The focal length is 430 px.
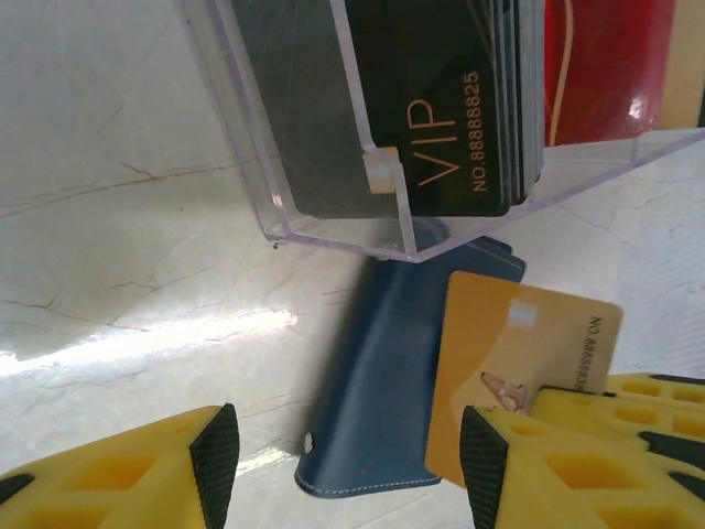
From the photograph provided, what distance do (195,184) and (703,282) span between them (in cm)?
40.0

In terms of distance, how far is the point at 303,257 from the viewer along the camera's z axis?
136mm

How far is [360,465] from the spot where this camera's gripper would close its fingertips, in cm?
7.7

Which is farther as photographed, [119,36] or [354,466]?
[354,466]

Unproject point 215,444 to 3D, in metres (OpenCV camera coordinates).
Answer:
(-0.024, 0.033, 0.079)

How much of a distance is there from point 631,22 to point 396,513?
21.7cm

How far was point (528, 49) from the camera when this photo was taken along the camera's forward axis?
0.080 metres

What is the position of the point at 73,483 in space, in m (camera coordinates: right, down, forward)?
(-0.039, 0.031, 0.062)

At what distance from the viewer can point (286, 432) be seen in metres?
0.157

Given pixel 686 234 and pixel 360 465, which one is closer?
pixel 360 465

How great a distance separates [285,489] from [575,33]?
0.172m

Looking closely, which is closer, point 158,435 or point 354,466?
point 158,435

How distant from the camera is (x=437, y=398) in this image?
0.169 m

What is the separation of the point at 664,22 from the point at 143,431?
13.0 centimetres

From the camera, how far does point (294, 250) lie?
13.4 cm

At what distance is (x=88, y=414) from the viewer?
0.116 m

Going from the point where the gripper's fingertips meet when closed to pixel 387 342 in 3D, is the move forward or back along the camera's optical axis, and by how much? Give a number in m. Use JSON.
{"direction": "forward", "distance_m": 0.056}

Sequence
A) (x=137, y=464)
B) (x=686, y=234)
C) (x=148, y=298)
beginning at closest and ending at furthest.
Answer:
1. (x=137, y=464)
2. (x=148, y=298)
3. (x=686, y=234)

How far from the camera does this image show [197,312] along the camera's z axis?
0.124m

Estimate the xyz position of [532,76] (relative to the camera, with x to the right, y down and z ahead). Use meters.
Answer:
(0.036, -0.037, 0.084)

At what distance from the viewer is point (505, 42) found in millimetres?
78

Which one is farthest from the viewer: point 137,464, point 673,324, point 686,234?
point 673,324

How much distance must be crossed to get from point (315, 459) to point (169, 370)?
2.39 inches

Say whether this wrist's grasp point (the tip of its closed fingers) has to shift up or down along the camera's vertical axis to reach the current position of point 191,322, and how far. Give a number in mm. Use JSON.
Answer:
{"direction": "up", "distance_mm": 19}

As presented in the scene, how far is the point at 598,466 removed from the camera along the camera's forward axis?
6.8 cm

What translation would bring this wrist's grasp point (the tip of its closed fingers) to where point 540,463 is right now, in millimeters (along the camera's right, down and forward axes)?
(29, -5, -28)

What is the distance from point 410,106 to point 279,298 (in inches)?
2.84
